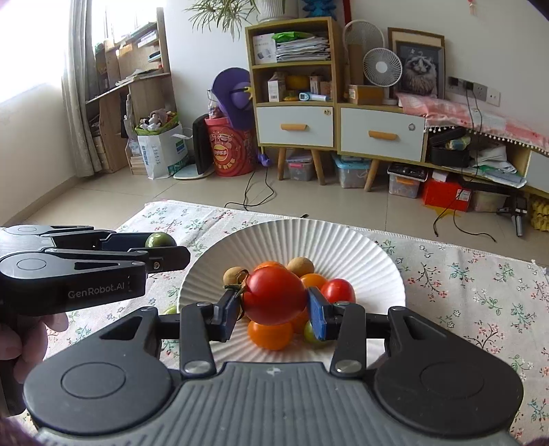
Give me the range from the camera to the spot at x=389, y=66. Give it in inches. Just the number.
32.5

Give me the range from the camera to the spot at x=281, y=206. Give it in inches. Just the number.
43.0

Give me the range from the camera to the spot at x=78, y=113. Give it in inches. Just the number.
58.0

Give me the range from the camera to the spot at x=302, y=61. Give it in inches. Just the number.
34.4

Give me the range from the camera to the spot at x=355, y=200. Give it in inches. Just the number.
42.3

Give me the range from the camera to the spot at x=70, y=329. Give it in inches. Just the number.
9.3

